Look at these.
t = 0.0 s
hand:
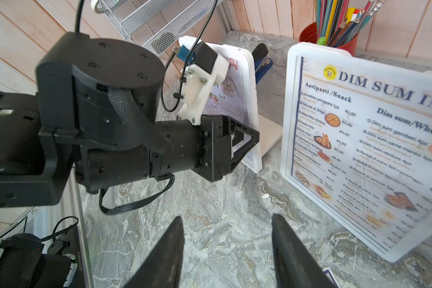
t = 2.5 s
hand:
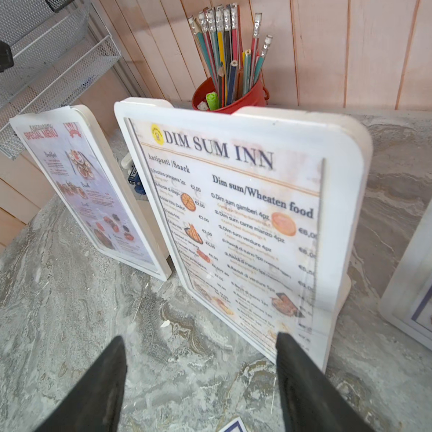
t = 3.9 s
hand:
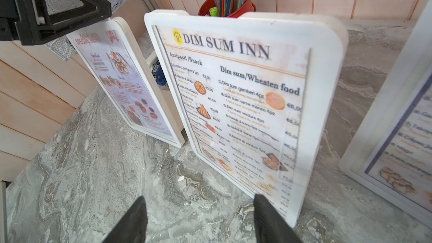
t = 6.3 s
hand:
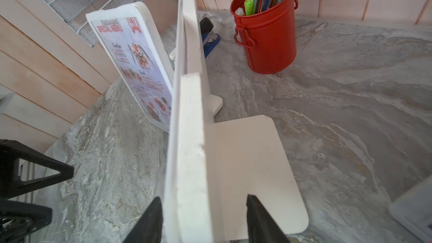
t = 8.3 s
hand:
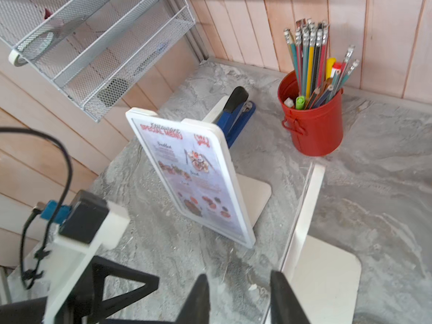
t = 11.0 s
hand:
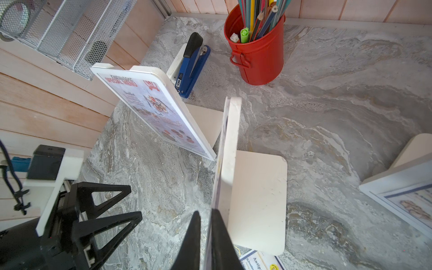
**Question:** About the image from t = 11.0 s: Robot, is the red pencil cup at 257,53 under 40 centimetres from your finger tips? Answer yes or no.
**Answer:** Yes

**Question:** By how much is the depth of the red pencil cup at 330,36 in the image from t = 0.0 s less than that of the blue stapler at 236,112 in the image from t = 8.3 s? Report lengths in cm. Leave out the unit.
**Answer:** 18.5

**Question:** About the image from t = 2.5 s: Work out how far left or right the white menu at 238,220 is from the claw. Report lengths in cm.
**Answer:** 2.0 to the right

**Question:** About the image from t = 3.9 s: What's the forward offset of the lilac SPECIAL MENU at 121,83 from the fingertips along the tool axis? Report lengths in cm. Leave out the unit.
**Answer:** 21.9

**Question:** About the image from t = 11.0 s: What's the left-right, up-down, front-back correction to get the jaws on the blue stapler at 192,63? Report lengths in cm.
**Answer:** 4.3 to the left; 6.4 up; 36.8 forward

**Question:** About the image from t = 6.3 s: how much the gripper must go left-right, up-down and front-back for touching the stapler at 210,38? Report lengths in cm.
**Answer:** 0.7 to the right; 3.8 up; 41.2 forward

